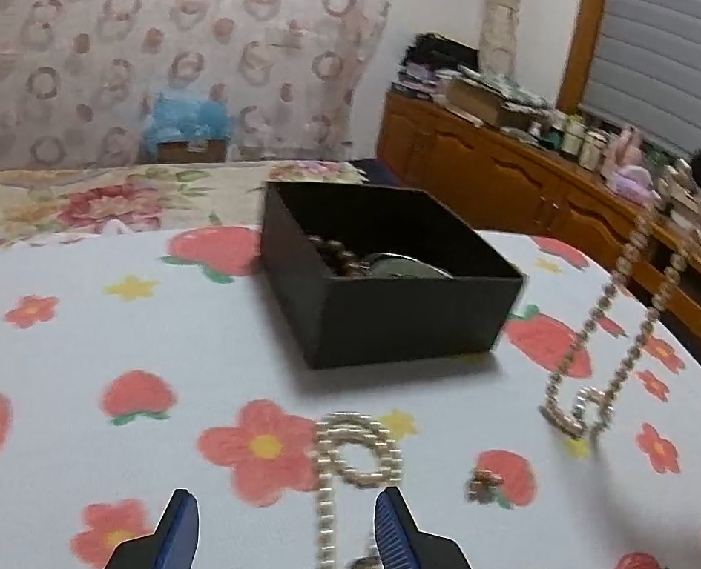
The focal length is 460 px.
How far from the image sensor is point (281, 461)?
182 millimetres

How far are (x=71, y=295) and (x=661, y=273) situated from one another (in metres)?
1.445

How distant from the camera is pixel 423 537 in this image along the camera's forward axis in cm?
8.8

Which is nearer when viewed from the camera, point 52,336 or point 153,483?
point 153,483

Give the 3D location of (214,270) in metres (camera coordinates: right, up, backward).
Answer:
(-0.091, 0.012, -0.300)

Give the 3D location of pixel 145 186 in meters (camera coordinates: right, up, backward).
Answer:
(-0.540, 0.289, -1.134)

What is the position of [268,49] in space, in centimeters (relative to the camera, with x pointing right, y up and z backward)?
(-33.1, 111.0, -189.3)

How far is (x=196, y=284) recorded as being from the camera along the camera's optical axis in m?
0.281

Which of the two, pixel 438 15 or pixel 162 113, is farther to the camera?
pixel 438 15

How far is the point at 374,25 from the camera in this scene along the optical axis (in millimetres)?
2001

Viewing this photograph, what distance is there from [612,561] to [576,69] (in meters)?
2.133

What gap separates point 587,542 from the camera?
175 millimetres

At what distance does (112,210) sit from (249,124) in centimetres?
119.7

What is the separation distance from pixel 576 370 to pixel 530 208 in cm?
140.6

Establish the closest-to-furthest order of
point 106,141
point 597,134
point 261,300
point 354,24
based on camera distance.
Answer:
point 261,300, point 597,134, point 106,141, point 354,24

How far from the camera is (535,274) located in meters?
0.416

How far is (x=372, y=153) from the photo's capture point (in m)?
2.421

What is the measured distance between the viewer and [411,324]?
0.791 feet

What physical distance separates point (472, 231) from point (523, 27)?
2.205 meters

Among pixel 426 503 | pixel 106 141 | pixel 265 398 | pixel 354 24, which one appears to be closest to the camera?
pixel 426 503

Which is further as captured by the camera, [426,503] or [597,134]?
[597,134]

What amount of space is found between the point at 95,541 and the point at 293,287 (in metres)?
0.164

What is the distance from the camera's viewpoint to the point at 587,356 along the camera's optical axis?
316 mm
